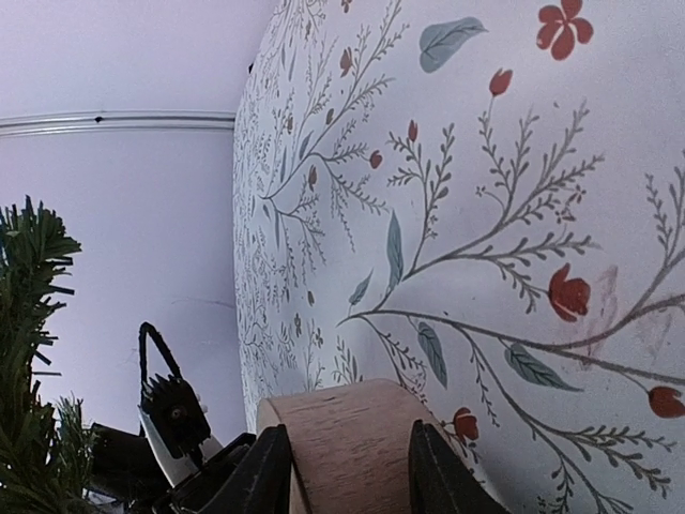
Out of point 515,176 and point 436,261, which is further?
point 436,261

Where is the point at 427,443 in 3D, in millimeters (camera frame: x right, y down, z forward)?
(21, 47, 81)

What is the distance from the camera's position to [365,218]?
156 millimetres

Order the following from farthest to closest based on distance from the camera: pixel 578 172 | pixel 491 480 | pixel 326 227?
pixel 326 227
pixel 491 480
pixel 578 172

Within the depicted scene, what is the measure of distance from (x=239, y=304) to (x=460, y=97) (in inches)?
20.89

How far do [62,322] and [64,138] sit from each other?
1.173ft

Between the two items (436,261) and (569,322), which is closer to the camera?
(569,322)

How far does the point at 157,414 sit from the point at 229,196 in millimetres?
548

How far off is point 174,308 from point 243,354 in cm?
17.3

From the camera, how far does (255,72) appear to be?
42.5 cm

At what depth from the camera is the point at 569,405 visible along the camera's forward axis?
0.215 feet

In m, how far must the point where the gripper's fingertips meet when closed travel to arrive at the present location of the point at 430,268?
0.059

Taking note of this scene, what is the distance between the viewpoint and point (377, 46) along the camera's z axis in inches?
5.48

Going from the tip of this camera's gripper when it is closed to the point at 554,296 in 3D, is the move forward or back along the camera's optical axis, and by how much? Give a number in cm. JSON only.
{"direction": "back", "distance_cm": 2.2}

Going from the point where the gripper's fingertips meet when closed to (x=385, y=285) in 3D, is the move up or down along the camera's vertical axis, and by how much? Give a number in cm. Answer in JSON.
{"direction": "up", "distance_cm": 4.0}

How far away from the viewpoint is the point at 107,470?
0.211 m

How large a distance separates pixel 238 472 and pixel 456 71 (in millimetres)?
121

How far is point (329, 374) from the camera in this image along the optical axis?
203 mm

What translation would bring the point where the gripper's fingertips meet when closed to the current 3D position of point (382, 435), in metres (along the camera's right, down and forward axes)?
(0.011, 0.004, 0.011)

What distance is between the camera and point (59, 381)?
52.2cm

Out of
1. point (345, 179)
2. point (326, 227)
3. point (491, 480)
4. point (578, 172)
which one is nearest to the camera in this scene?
point (578, 172)

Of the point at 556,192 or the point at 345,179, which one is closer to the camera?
the point at 556,192

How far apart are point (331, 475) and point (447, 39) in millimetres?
136

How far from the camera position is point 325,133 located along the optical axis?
0.646ft

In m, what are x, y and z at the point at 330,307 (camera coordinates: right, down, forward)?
(-0.008, 0.029, 0.198)

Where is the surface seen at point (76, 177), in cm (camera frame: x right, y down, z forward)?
(-51.4, -14.9, 56.0)

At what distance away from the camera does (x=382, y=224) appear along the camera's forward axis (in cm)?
14.2
